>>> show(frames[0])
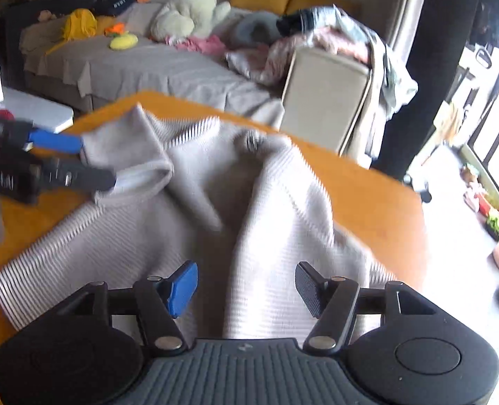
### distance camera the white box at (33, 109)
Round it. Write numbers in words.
Fifty-nine centimetres

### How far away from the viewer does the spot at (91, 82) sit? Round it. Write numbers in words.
One hundred nine centimetres

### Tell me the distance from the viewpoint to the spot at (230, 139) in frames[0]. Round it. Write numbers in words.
Thirty-five centimetres

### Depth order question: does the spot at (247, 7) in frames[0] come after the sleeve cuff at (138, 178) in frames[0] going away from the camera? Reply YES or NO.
YES

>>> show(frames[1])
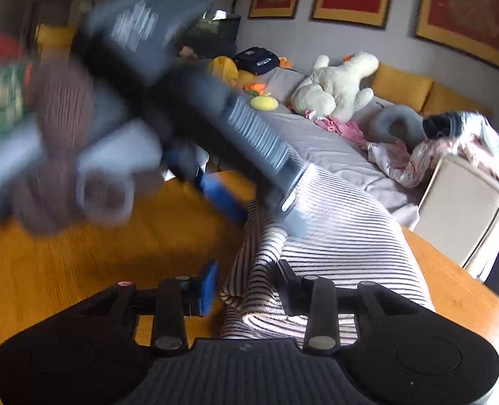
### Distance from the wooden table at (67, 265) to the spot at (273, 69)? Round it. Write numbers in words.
Two hundred five centimetres

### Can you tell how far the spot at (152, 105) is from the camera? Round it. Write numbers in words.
Thirteen centimetres

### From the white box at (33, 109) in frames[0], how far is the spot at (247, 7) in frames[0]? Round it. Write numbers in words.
One hundred twenty-four centimetres

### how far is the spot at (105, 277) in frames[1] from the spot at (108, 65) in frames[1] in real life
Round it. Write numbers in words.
Sixteen centimetres

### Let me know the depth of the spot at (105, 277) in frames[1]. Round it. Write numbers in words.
Eighteen centimetres

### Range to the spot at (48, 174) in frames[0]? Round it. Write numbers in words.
Twelve centimetres

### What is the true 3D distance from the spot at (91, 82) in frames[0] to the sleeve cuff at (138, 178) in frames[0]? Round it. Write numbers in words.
One hundred twenty-six centimetres

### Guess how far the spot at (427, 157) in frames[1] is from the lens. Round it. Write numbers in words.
Sixty-eight centimetres

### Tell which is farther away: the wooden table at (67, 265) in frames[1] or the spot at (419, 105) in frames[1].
The spot at (419, 105) in frames[1]

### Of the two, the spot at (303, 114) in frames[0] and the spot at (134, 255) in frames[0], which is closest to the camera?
The spot at (134, 255) in frames[0]

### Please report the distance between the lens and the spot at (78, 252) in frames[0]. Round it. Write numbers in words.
Eighteen centimetres

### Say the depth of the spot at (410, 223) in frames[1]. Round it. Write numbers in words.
Sixty-seven centimetres

